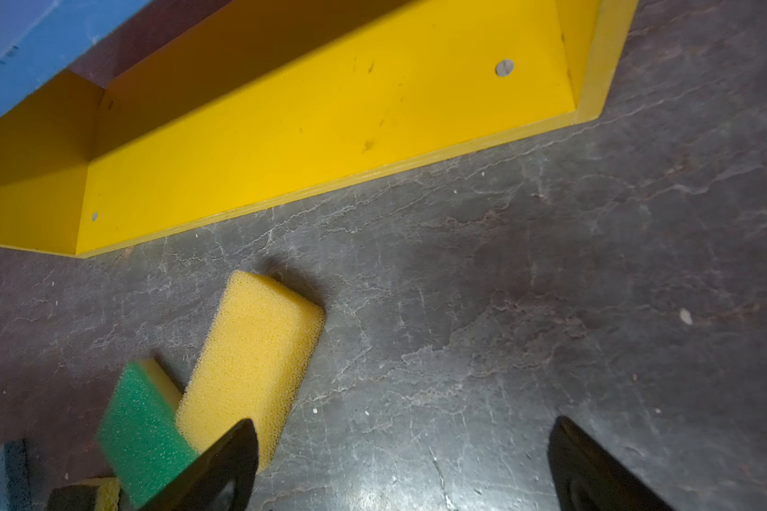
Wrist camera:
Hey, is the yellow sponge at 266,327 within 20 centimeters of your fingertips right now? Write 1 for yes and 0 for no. 1
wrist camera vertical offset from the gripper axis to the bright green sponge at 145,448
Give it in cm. down: 12.9
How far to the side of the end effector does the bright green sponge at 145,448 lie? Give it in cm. left: 19.1
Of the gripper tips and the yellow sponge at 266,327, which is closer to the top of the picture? the yellow sponge at 266,327
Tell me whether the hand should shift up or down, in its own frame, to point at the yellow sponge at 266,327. down
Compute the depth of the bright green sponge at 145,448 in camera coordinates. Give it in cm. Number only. 22.9
